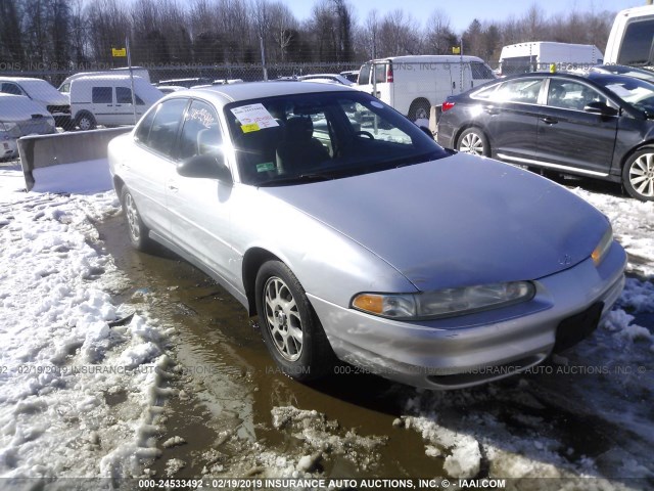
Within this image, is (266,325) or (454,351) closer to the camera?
(454,351)

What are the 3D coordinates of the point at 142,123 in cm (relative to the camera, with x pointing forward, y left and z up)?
(523, 171, 113)

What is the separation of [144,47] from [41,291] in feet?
103

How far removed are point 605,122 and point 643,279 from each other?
10.4 feet

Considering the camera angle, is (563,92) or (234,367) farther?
(563,92)

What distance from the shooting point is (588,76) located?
24.0 ft

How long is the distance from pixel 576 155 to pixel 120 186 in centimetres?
542

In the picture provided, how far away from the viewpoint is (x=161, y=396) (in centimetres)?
321

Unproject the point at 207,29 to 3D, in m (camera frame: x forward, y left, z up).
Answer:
(41.62, 8.78, 15.94)

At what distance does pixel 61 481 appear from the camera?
2.55m

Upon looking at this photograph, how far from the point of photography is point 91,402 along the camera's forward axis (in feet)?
10.3

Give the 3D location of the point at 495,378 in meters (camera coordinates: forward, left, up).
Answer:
(2.60, -0.77, -0.61)

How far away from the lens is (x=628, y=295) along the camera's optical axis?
13.2 feet

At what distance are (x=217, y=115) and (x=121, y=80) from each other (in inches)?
608

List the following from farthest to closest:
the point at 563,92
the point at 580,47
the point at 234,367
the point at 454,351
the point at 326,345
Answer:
the point at 580,47, the point at 563,92, the point at 234,367, the point at 326,345, the point at 454,351

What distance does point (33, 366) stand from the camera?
3.46 m

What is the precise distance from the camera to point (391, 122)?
4.37 meters

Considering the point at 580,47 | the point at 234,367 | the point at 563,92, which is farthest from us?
the point at 580,47

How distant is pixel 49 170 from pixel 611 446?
28.9 ft

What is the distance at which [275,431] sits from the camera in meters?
2.85

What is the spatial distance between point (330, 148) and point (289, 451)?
202 centimetres

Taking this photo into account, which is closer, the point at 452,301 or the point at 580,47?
the point at 452,301

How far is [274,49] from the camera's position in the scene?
38094mm
